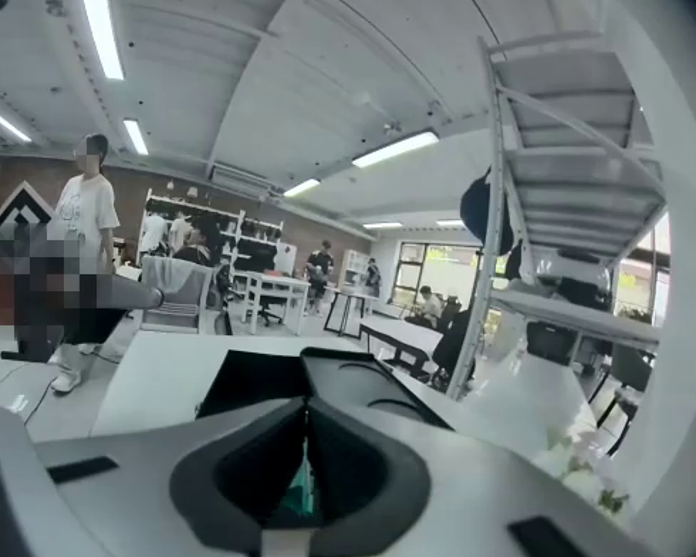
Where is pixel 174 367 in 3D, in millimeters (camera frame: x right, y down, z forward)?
(-300, 155, 280)

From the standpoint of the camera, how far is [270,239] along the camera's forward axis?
4779mm

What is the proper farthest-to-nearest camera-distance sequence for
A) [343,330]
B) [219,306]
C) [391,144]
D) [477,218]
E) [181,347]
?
1. [343,330]
2. [391,144]
3. [219,306]
4. [477,218]
5. [181,347]

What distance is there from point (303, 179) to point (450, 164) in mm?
2925

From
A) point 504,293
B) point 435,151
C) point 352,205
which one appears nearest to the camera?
point 504,293

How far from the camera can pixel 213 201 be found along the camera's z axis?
405.0cm

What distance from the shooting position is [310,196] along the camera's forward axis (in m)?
5.170

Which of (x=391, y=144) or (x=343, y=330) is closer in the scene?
(x=391, y=144)

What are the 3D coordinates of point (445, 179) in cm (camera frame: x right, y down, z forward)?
(169.8, -168.8, 346.7)

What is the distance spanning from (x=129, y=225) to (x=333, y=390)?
547.5 cm

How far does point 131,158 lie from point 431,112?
5683mm

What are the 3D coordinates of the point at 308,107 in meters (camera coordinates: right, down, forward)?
(-0.408, -2.139, 2.259)

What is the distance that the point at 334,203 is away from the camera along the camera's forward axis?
17.697 feet

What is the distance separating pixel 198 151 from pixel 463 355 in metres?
4.932

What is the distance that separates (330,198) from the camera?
5.187 meters

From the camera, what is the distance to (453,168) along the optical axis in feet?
10.117

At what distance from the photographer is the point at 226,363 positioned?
275 mm

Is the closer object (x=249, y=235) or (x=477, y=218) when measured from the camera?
(x=477, y=218)

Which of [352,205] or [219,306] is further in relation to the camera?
[352,205]

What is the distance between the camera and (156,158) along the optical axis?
10.481 feet

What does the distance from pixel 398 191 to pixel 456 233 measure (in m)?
1.817

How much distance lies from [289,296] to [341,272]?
7.714ft

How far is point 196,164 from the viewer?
3594mm
